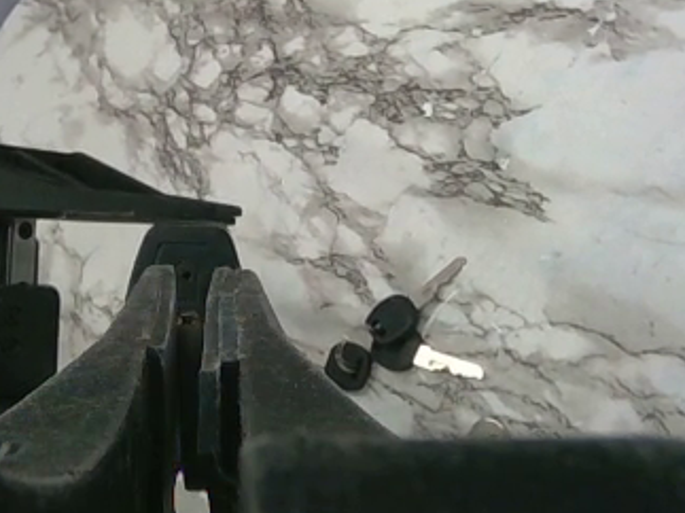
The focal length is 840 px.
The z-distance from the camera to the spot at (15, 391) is 26 centimeters.
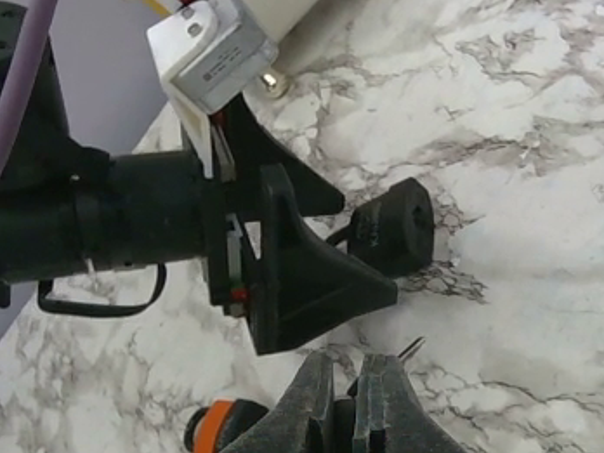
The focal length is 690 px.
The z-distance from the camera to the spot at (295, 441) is 9 centimeters.
